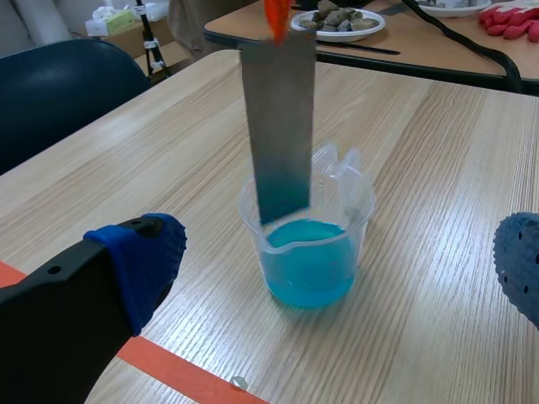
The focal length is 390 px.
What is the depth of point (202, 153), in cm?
47.7
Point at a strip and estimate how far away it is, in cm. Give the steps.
Position in the image: (278, 126)
Endpoints: (248, 127), (312, 119)
Size in pixels = √((312 − 248)² + (127 − 119)²) = 64 px
Physical size ≈ 3.7 cm
Distance = focal length × physical size / size in pixels = 390 × 3.7 / 64 = 22.5 cm
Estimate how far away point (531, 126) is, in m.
0.492
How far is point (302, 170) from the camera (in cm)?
25.9
